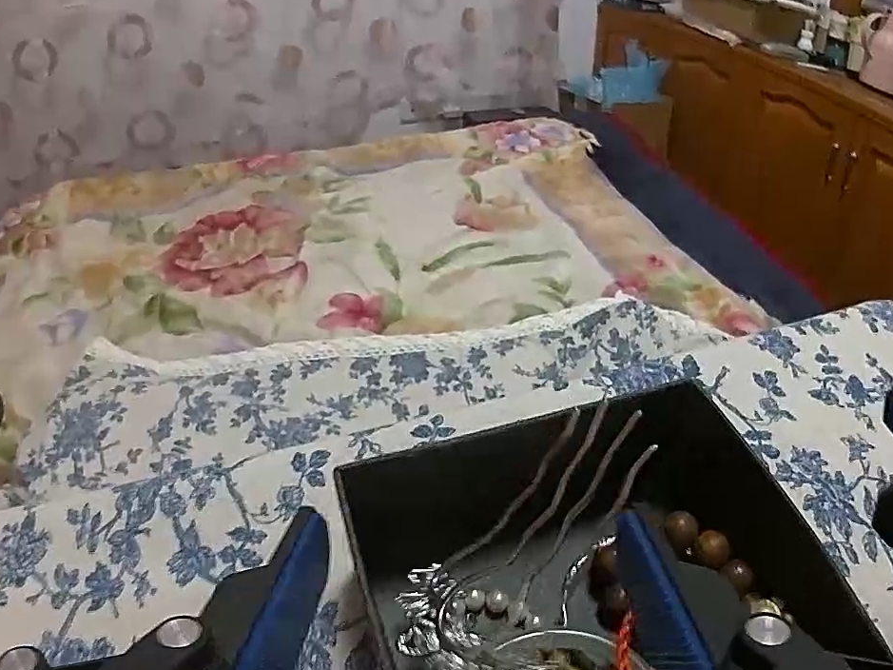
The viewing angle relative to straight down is 50°.
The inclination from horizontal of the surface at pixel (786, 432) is 0°.
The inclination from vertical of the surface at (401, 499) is 13°.
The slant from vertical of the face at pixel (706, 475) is 8°.
